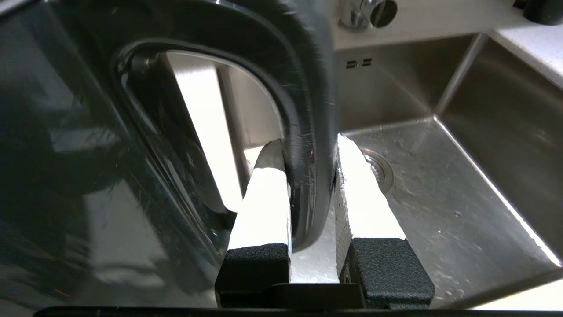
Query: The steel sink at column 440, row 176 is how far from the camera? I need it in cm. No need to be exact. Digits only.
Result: 59
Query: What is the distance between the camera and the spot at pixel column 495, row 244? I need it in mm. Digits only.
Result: 499
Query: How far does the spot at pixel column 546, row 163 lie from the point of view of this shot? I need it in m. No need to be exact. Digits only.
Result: 0.47
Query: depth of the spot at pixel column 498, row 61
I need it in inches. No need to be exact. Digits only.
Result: 20
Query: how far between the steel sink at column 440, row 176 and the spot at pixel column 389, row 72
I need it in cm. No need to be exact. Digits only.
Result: 24
